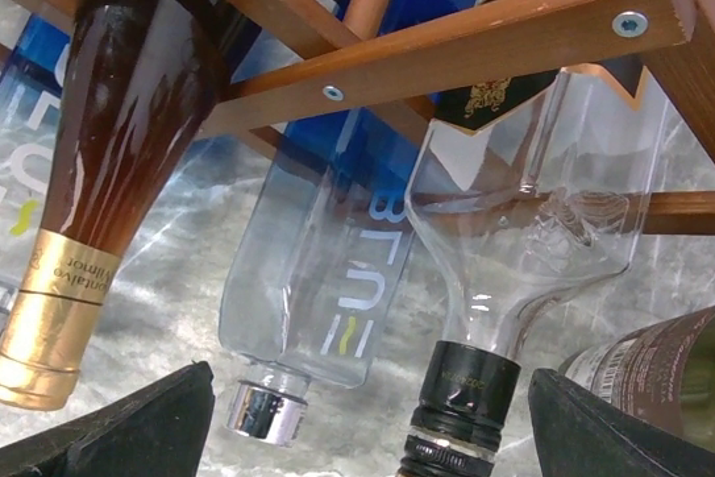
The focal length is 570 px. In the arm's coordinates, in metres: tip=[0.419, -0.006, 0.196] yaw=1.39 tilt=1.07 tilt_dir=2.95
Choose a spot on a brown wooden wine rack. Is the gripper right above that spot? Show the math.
Brown wooden wine rack: at (520, 34)
Going straight down, the gripper lands at: (380, 404)
Offset right in the picture ~ 0.039 m
Offset up in the picture ~ 0.083 m
Picture right, in the arm's axes = (cos(yaw), sin(yaw)) = (cos(1.39), sin(1.39)) = (0.180, 0.984)
Picture up, in the arm's axes = (-sin(yaw), cos(yaw)) = (-0.984, 0.180)
Move = offset right * picture right + offset up * picture up = 0.039 * (0.180, 0.984) + 0.083 * (-0.984, 0.180) = (-0.075, 0.053) m
New position = tip + move = (0.419, -0.006) + (-0.075, 0.053) = (0.344, 0.047) m
Length of the move = sqrt((-0.075)**2 + 0.053**2) = 0.092 m
Lined up (within 0.02 m)? 0.092 >= 0.02, so no
